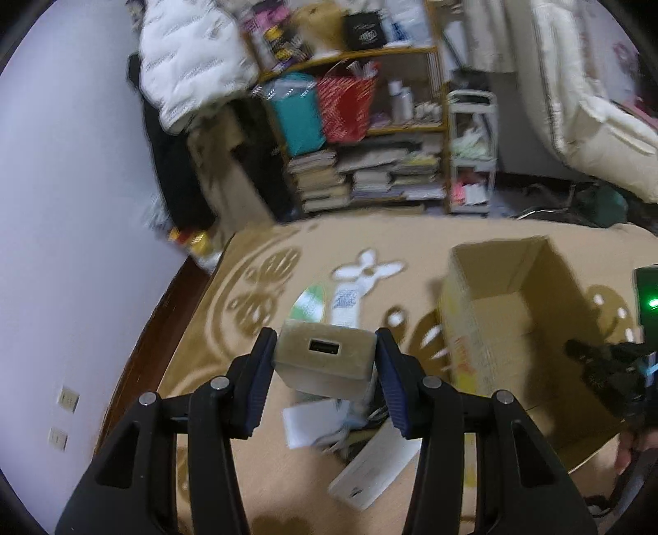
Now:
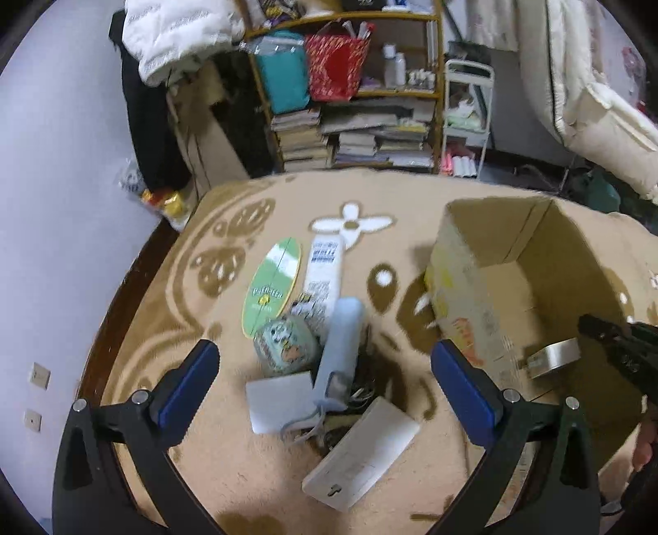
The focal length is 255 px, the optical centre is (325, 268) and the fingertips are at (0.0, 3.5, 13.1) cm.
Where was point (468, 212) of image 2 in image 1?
[471, 255]
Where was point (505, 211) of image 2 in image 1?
[504, 251]
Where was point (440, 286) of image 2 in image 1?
[448, 320]
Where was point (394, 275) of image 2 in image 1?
[405, 315]
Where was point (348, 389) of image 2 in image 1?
[367, 410]
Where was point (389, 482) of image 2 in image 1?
[400, 485]
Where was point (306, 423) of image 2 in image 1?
[332, 438]
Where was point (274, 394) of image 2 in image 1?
[305, 417]
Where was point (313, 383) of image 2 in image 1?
[338, 406]
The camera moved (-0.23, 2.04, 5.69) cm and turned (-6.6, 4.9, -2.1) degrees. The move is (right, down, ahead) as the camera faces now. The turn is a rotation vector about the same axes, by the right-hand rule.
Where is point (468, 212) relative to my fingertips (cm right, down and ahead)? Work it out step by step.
Same point in image 1: (471, 255)
Lens distortion: too large to triangulate
Depth: about 19.3 cm
Right of the camera: about 12.5 cm
Down from the camera: about -4.9 cm
From the fingertips = (right, down, depth) - fingertips = (12.5, -4.9, 19.3) - (0.0, 3.5, 13.1) = (12.5, -8.4, 6.2) cm
Is that point where the fingertips would close? no
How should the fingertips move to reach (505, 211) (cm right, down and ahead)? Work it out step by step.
Same point in image 1: (504, 251)
Lens distortion: too large to triangulate
Depth: about 19.5 cm
Right of the camera: about 17.3 cm
Down from the camera: about -5.5 cm
From the fingertips = (right, down, depth) - fingertips = (17.3, -5.5, 19.5) - (0.0, 3.5, 13.1) = (17.3, -9.0, 6.4) cm
Is that point where the fingertips would close? no
